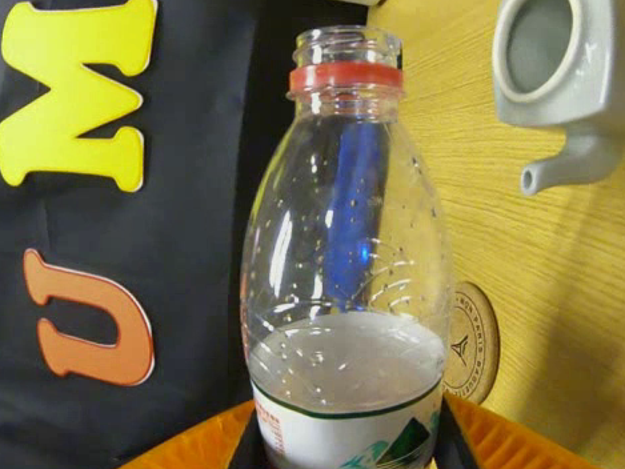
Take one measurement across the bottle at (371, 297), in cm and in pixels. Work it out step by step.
Physical span: about 5.3 cm
Endpoints: (240, 297), (451, 297)
Apparent span = 451 - 240 = 211 px
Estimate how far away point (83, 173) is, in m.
0.540
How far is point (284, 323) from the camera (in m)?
0.097
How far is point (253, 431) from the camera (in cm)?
11.3
